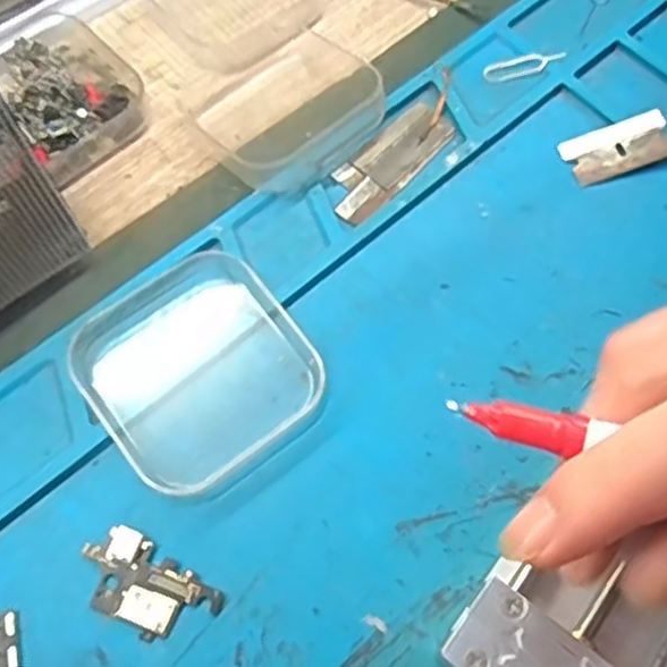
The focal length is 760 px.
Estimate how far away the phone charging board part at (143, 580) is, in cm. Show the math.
Endpoints: (107, 532), (218, 615)
Actual size ≈ 3.9 cm
Size in pixels = √((218 − 107)² + (615 − 532)²) = 139 px
Depth = focal length × actual size ÷ size in pixels = 760 × 3.9 ÷ 139 = 21.3 cm
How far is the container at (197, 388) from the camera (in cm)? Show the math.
Endpoints: (108, 435), (283, 308)
Actual size ≈ 6.7 cm
Size in pixels = √((283 − 108)² + (435 − 308)²) = 216 px
Depth = focal length × actual size ÷ size in pixels = 760 × 6.7 ÷ 216 = 23.6 cm
